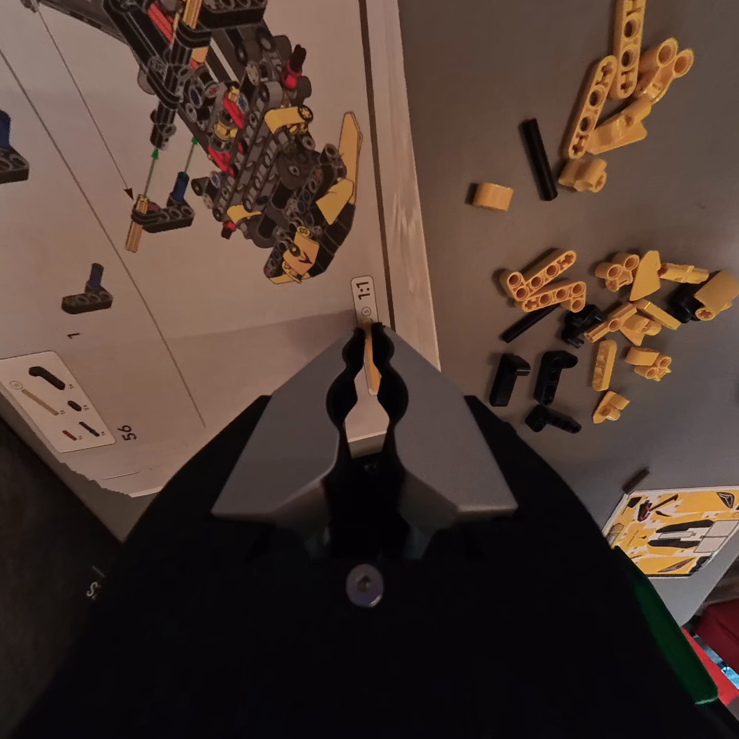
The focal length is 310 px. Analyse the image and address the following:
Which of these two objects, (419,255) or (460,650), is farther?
(419,255)

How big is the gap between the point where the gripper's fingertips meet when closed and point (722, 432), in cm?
26.1

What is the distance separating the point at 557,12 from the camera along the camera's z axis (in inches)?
4.26

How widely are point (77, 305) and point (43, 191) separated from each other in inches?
1.64

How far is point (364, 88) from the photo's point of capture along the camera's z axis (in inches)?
4.22

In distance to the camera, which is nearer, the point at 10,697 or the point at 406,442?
the point at 406,442

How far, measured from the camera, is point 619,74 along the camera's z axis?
0.377 feet

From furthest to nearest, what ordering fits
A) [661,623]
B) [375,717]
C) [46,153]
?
[661,623], [46,153], [375,717]

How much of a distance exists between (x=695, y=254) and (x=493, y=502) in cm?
18.4

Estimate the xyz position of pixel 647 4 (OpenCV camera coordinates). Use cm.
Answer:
(9.9, -13.0, 11.0)

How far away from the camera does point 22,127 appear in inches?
3.86

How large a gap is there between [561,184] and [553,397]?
107 mm

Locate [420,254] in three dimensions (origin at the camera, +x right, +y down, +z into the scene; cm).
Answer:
(2.3, -5.2, 13.9)

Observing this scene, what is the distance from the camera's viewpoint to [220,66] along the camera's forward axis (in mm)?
99

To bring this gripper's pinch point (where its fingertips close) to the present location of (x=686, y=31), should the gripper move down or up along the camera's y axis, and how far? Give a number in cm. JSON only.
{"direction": "up", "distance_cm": 11.1}

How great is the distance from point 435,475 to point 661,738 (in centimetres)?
4.4

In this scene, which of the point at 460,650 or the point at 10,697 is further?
the point at 10,697

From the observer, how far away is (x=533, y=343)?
0.168 metres

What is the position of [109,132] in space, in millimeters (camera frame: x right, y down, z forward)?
(-86, -78, 103)

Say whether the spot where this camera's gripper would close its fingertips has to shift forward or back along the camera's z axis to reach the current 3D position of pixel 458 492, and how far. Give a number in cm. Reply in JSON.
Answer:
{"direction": "back", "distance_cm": 8.5}

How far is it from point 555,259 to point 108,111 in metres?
0.176

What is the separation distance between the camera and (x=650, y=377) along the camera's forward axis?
6.99 inches

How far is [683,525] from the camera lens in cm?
26.3

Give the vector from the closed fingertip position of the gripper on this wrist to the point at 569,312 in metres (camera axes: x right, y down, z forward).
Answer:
(0.104, -0.015, 0.009)

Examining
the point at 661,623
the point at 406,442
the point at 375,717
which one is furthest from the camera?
the point at 661,623

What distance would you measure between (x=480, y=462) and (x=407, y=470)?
1.8 cm

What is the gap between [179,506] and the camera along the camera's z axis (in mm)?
65
